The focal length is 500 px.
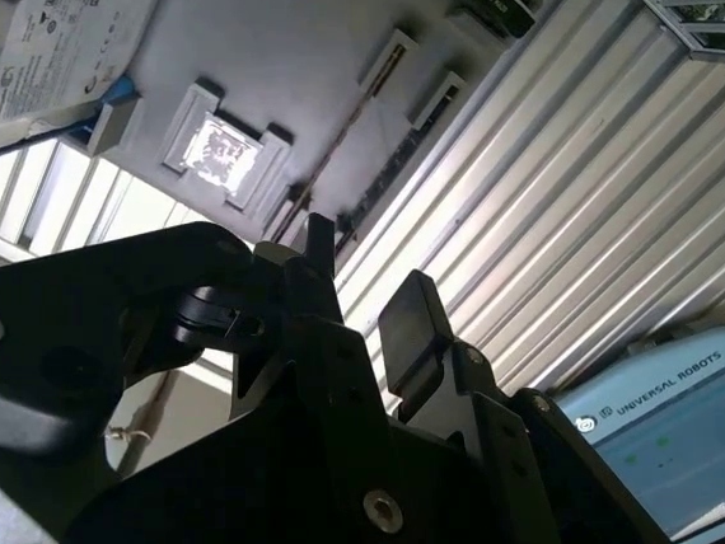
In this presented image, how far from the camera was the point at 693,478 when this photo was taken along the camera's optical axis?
1.367ft

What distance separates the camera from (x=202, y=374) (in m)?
0.39

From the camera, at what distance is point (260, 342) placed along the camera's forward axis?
0.10 m

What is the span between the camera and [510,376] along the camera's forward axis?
0.40 metres

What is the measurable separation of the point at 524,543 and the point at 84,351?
0.07 meters

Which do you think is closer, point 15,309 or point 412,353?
point 15,309

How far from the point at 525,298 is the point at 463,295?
0.154 feet

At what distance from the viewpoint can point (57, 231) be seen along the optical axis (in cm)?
33.1

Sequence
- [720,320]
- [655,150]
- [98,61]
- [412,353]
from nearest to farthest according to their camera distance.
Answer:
[412,353], [98,61], [655,150], [720,320]

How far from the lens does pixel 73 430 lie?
0.06 m

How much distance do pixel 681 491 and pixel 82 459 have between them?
49.8cm

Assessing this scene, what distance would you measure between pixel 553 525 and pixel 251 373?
63 millimetres

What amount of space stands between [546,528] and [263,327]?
0.203 ft

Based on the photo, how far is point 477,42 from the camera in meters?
0.28

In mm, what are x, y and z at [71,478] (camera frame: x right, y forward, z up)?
(-38, 63, -27)

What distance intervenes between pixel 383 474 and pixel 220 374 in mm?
346

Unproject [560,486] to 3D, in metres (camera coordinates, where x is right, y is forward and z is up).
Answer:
(0.037, 0.095, -0.041)

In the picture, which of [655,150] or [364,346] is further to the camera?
[655,150]

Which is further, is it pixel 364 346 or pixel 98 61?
pixel 98 61

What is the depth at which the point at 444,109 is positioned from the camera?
27.9 cm

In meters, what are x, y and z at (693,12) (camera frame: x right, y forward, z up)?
(0.167, 0.261, 0.132)

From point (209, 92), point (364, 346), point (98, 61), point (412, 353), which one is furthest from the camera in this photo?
point (209, 92)

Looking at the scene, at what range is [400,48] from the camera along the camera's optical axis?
26.2cm
